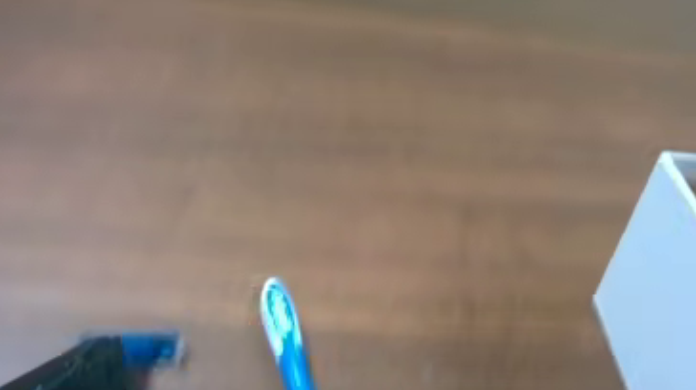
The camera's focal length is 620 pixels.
Prompt: Would the fingertips end up beyond the blue toothbrush at [282, 324] if the gripper moved forward exactly 0.083 m? Write 1 for yes and 0 for no.
Response: 0

Prompt: With the gripper held still, toward which side of the image should the blue toothbrush at [282, 324] be moved to come in line with it?
Response: right

